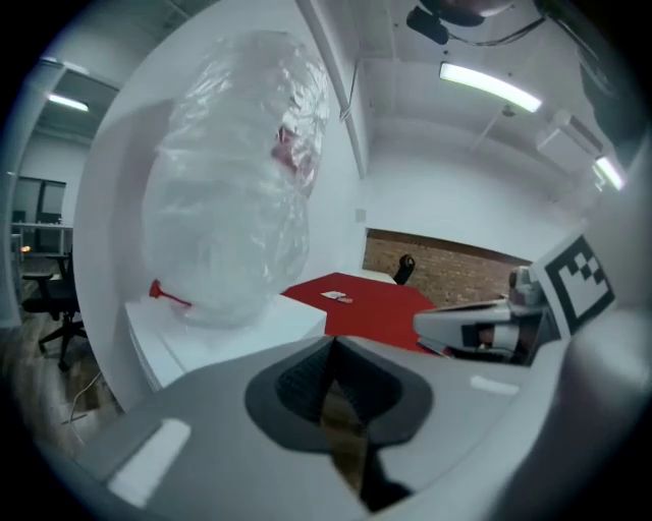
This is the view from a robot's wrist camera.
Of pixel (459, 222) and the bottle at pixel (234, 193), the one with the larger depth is pixel (459, 222).
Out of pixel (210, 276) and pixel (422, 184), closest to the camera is pixel (210, 276).
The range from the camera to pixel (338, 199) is 1232 millimetres.
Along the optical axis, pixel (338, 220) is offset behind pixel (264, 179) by 1184 millimetres.
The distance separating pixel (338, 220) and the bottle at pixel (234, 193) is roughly 1246 millimetres.
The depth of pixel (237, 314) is 180 millimetres.
